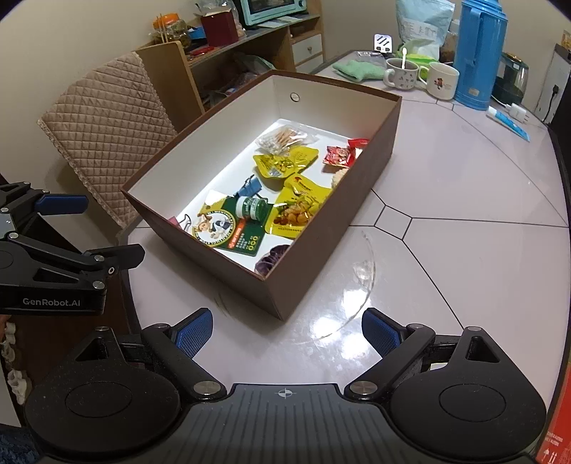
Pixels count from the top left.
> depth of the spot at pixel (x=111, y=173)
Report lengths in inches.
around 31.2 inches
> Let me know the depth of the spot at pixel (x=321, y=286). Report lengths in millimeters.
around 322 millimeters
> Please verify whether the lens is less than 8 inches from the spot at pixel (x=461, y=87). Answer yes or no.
no
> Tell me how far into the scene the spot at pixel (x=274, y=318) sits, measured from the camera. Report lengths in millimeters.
around 308 millimeters
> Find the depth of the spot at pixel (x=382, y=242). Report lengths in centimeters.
around 34.2 centimeters
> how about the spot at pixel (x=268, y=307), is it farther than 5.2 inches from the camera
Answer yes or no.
yes
